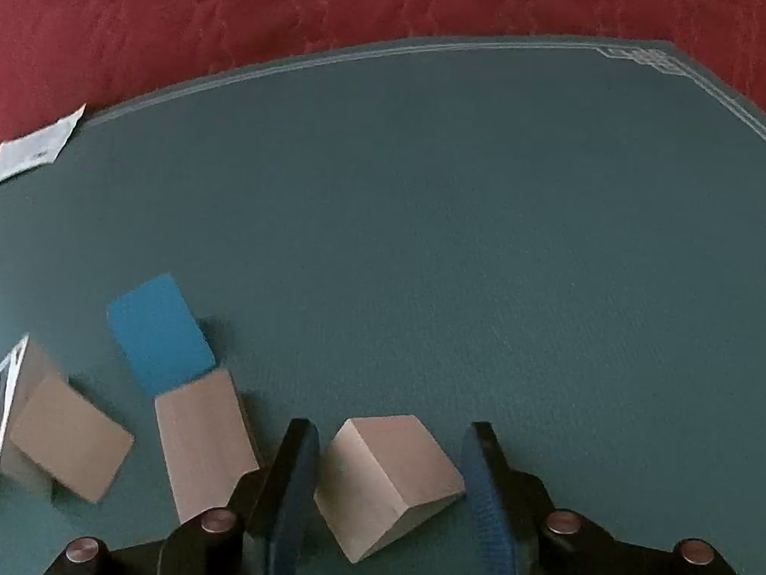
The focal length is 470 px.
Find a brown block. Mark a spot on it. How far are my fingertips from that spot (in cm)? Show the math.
Where the fingertips would meet: at (388, 439), depth ~ 12.9 cm
Brown block: at (384, 472), depth ~ 10.4 cm
Ahead = object depth - fingertip depth = 10.4 - 12.9 = -2.5 cm
Right of the fingertips ~ -0.1 cm
Down from the fingertips ~ 0.1 cm
Total distance = sqrt(ahead**2 + right**2 + down**2) = sqrt((-2.5)**2 + (-0.1)**2 + 0.1**2) = 2.5 cm
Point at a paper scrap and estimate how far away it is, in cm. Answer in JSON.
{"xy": [37, 149], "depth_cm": 34.1}
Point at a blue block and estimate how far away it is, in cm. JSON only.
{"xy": [154, 326], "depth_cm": 14.3}
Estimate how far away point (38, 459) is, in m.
0.111
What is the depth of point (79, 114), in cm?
37.0
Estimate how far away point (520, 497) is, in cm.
8.5
